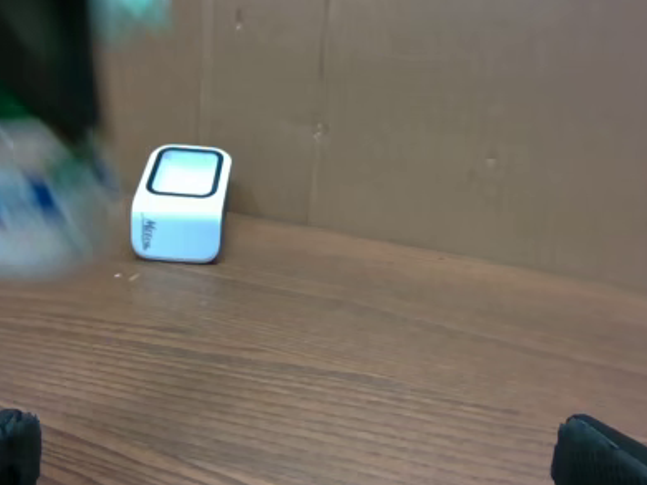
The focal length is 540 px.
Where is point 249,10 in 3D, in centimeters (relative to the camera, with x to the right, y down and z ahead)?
(-8.1, -24.9, 57.3)

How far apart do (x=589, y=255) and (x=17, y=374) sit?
1.800 feet

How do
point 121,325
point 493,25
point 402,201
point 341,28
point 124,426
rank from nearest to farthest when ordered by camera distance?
point 124,426, point 121,325, point 493,25, point 341,28, point 402,201

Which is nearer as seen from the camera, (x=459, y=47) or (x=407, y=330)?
(x=407, y=330)

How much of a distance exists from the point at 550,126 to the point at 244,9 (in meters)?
0.34

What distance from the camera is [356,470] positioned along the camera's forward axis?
0.32 meters

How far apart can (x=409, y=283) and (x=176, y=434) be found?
29.1cm

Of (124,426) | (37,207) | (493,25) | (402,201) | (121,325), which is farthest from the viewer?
(402,201)

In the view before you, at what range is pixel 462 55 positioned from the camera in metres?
0.54

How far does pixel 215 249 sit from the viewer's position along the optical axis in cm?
53.2

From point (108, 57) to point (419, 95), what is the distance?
1.232 feet

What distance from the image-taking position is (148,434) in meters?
0.33

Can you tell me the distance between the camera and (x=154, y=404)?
356mm

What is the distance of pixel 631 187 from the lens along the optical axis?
21.46 inches

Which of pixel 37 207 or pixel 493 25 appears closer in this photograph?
pixel 37 207

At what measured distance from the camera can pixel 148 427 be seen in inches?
13.25

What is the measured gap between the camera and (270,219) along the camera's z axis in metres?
0.67

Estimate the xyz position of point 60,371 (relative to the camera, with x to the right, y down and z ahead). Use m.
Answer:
(-0.188, 0.092, 0.374)

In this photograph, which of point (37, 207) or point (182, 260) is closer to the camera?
point (37, 207)

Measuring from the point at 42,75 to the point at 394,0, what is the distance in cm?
44.5

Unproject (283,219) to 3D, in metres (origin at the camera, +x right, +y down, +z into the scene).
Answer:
(-0.049, -0.028, 0.660)

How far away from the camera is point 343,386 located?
0.40 meters

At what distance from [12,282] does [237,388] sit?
0.25 metres
